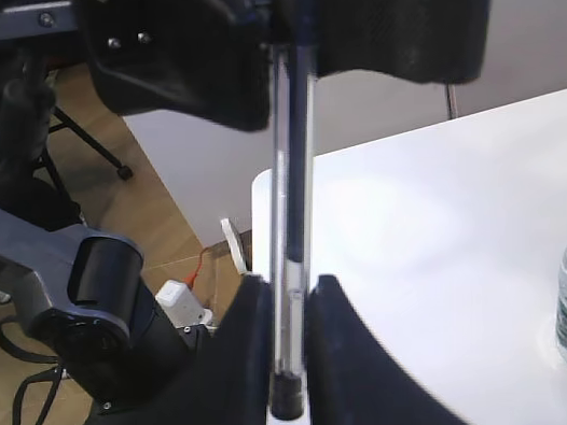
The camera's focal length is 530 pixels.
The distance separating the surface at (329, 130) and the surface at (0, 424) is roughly 1.32 meters.
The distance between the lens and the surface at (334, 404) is 0.07 meters.
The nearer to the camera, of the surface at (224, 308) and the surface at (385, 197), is the surface at (385, 197).
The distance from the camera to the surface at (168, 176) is 1.56 meters.
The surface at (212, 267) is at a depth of 1.78 meters.
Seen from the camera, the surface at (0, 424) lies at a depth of 1.65 meters.
